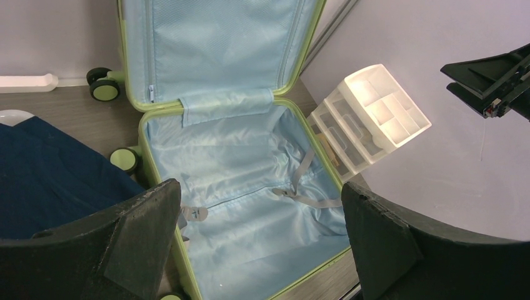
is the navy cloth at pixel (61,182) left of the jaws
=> yes
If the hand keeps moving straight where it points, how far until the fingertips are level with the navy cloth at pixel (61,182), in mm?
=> about 139 mm
